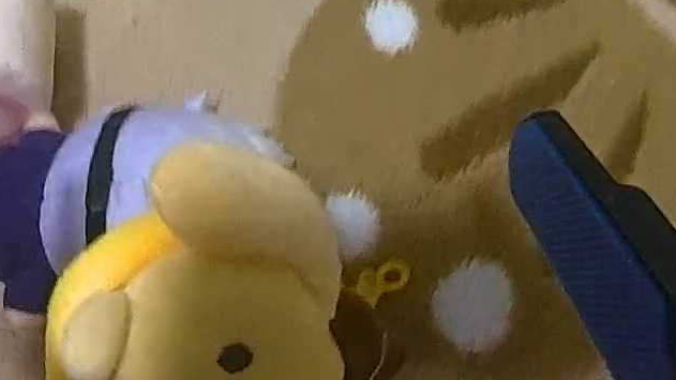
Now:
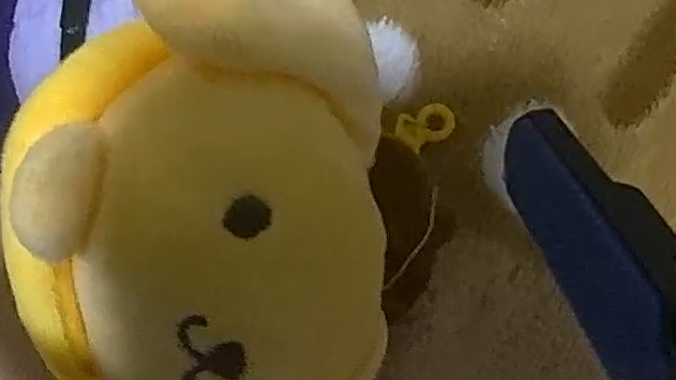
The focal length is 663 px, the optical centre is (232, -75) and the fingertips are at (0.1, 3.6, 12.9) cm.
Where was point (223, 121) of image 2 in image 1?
[218, 291]
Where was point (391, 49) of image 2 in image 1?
[356, 217]
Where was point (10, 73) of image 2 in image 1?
[41, 237]
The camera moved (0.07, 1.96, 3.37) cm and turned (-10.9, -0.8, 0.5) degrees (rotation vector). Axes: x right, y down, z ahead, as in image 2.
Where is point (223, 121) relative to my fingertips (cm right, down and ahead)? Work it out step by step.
In image 1: (218, 291)
Lens distortion: too large to triangulate
Depth by eye ≈ 9.0 cm
Right of the camera = (x - centre x) × depth / focal length = (223 - 232) × 9.0 / 663 = -0.1 cm
Down from the camera = (y - centre y) × depth / focal length = (121 - (-75)) × 9.0 / 663 = 2.7 cm
Offset = (right, down, depth) - fingertips = (-0.1, 2.7, 9.0) - (0.1, 3.6, 12.9) = (-0.2, -0.9, -3.9) cm
If I closed now, would that point be between the fingertips? no
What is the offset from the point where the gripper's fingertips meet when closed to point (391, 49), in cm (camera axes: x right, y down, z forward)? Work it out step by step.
In image 1: (356, 217)
Lens distortion: too large to triangulate
Depth by eye ≈ 15.9 cm
Right of the camera ≈ 3.9 cm
Down from the camera ≈ 3.1 cm
Offset = (right, down, depth) - fingertips = (3.9, 3.1, 15.9) - (0.1, 3.6, 12.9) = (3.8, -0.5, 3.0) cm
If I closed now, would that point be between the fingertips? no
